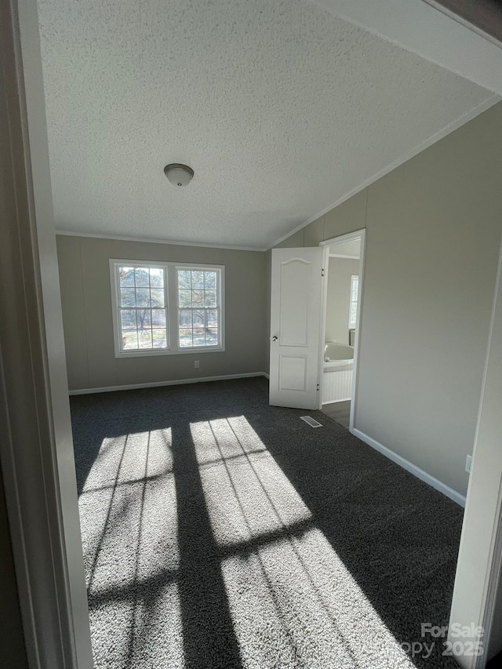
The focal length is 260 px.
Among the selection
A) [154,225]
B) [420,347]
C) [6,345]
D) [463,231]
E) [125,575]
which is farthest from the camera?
[154,225]

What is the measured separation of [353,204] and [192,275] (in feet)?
9.04

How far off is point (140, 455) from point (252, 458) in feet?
3.53

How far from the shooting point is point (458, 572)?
3.53ft

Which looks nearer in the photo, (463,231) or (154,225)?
(463,231)

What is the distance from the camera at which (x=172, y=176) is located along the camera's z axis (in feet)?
7.37

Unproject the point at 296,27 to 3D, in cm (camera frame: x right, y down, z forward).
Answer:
(22, -145, 124)

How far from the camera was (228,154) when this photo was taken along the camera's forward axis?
7.03 ft

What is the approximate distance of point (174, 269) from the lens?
14.4ft

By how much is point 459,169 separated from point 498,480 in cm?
202

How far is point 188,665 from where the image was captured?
106 centimetres

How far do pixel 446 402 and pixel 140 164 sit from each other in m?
3.16

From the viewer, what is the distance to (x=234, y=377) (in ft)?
16.4

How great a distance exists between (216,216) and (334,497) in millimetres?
3272

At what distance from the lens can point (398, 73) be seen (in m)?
1.48

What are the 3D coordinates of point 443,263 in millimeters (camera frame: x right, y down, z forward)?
(1465, -537, 1998)

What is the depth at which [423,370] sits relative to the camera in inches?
86.0

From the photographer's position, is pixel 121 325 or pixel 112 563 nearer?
pixel 112 563

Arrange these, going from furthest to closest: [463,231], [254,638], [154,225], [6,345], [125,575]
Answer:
1. [154,225]
2. [463,231]
3. [125,575]
4. [254,638]
5. [6,345]

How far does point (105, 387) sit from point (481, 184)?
16.2ft

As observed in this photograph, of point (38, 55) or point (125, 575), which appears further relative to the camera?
point (125, 575)

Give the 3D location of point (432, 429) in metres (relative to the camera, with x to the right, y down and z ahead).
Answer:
(1.48, 0.77, 2.14)

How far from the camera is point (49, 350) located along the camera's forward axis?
1.71 ft
